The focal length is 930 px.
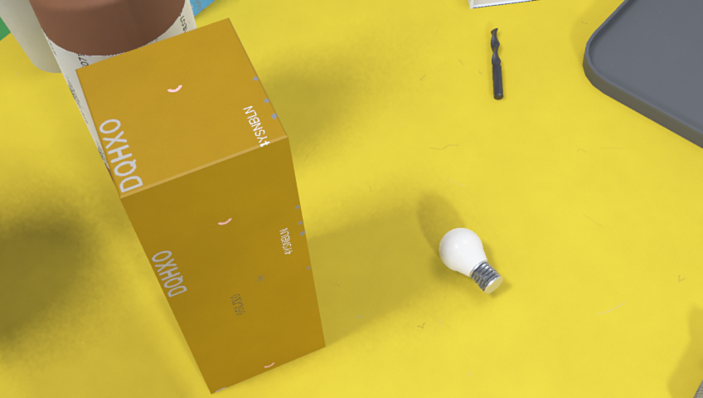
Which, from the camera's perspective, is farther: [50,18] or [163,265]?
[50,18]

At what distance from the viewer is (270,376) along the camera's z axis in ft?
1.696

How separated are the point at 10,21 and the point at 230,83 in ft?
0.970

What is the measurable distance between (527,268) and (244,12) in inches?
11.26

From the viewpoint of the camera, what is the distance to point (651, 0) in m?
0.658

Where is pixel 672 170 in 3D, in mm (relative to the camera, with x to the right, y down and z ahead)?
(201, -18, 580)

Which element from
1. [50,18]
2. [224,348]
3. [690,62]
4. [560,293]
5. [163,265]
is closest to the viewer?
[163,265]

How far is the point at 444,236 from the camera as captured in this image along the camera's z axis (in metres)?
0.538

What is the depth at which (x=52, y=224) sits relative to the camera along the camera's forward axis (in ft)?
1.908

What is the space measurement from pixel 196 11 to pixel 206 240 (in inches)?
12.72

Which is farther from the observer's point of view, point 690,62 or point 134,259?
point 690,62

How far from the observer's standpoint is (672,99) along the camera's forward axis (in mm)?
607

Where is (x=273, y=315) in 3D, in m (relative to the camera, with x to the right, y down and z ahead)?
(-0.039, 0.059, 0.471)

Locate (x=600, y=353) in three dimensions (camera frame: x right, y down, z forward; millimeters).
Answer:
(138, 86, 514)

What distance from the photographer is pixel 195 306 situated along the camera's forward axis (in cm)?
43.3

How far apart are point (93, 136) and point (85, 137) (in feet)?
0.308

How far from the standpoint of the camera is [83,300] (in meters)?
0.550

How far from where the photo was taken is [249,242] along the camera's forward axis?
410mm

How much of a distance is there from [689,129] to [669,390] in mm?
175

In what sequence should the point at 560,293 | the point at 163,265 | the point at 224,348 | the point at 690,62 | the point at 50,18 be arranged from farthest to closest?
the point at 690,62 → the point at 560,293 → the point at 224,348 → the point at 50,18 → the point at 163,265

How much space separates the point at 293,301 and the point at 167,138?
0.135 m

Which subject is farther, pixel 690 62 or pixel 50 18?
pixel 690 62

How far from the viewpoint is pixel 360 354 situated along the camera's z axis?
52.1 centimetres
